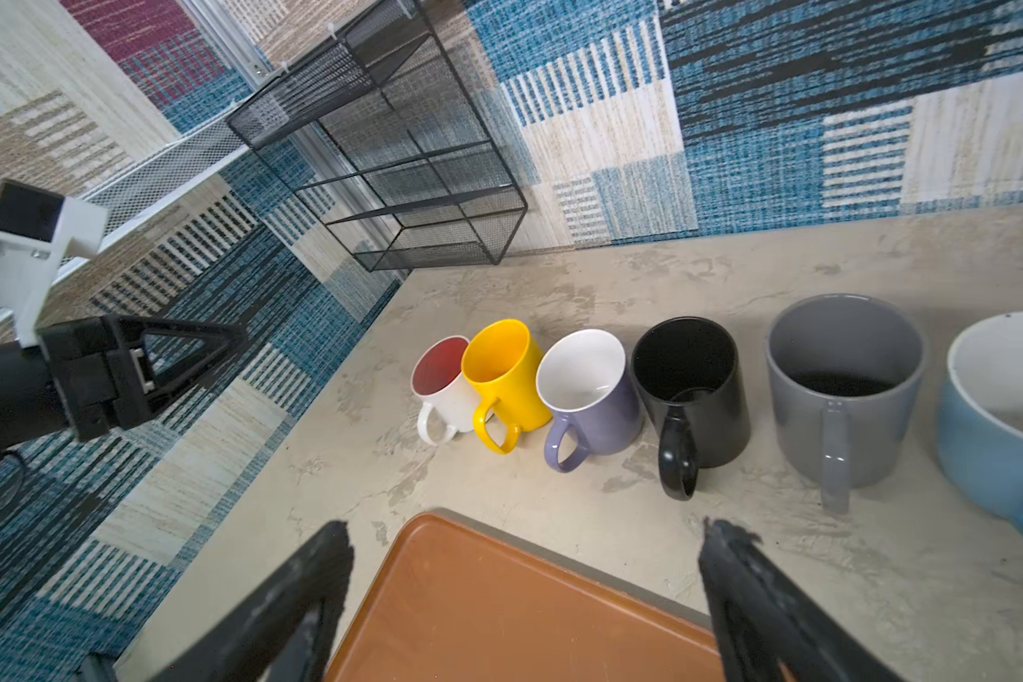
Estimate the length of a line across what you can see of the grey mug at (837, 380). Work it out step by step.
Real size: about 12.9 cm
Edges: (809, 478), (862, 296)
Size in pixels = sqrt((862 - 809)^2 + (478 - 296)^2) = 190 px
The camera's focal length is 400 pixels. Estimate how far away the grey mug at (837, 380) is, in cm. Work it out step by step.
Distance from the camera = focal length * real size / size in pixels = 400 * 12.9 / 190 = 27.2 cm
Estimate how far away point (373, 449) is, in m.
0.556
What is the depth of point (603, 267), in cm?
59.2
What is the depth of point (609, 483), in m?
0.378
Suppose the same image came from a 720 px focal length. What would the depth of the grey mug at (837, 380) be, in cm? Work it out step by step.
Distance from the camera = focal length * real size / size in pixels = 720 * 12.9 / 190 = 48.9 cm
